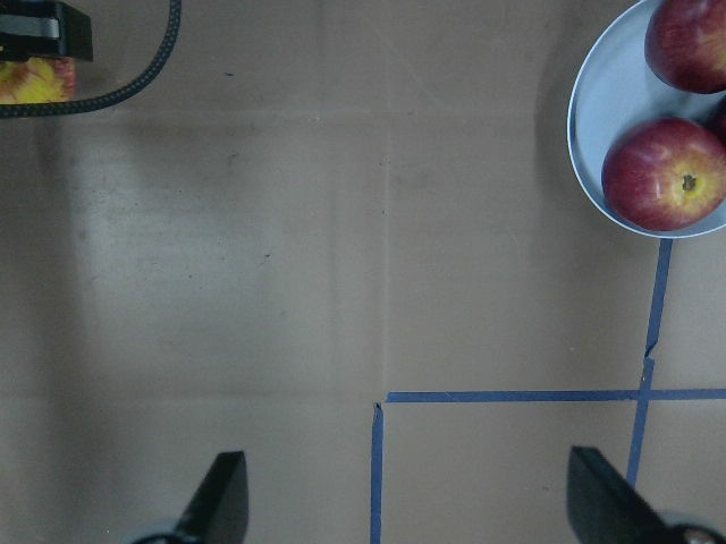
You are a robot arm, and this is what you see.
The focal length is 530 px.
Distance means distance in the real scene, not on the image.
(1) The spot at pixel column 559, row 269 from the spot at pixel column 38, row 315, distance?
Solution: around 429 mm
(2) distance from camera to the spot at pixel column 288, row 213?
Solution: around 415 mm
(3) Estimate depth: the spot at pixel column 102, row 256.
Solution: around 420 mm
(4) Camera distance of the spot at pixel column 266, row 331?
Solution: around 439 mm
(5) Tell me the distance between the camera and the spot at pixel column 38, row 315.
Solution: around 431 mm
